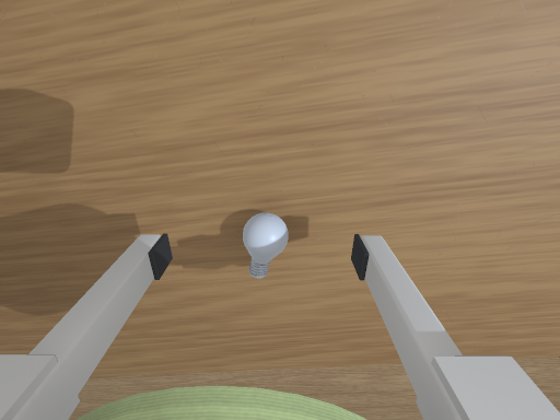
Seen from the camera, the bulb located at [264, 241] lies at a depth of 16 cm.
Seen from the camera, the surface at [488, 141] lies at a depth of 16 cm.
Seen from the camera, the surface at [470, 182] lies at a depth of 17 cm.
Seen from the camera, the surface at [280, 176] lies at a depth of 18 cm.
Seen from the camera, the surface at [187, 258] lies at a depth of 21 cm.
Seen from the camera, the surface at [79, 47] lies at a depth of 15 cm.
